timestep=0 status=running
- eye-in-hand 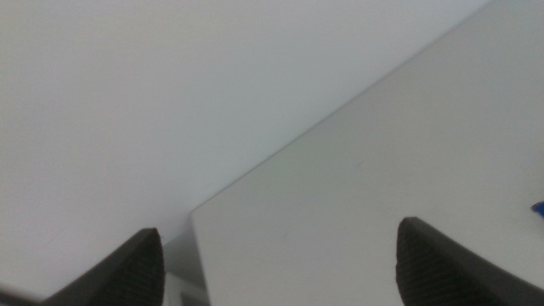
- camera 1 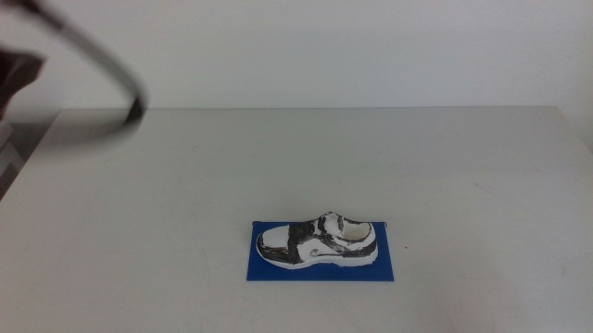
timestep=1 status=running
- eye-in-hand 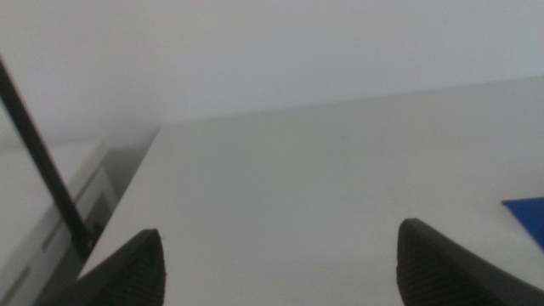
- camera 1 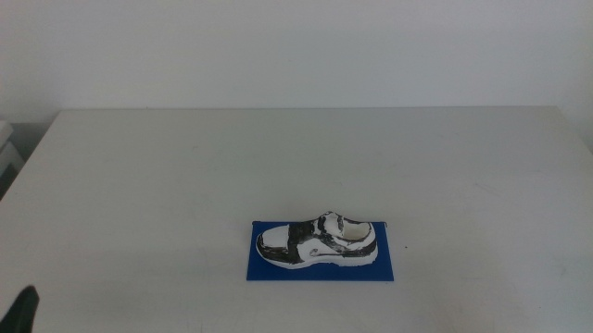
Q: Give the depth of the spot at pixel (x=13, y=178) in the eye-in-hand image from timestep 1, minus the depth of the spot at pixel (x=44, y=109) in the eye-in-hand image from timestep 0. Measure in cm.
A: 8
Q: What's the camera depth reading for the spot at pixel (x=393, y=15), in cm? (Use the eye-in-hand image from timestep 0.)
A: 56
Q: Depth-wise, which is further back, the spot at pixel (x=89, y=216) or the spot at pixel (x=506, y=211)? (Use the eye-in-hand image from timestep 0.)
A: spot at pixel (x=89, y=216)
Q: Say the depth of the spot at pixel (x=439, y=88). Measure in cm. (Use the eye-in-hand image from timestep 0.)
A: 57
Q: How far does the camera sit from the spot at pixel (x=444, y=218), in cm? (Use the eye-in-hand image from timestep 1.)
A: 37
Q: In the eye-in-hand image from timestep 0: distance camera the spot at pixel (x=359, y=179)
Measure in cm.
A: 55
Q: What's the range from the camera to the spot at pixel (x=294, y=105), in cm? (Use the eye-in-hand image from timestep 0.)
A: 61
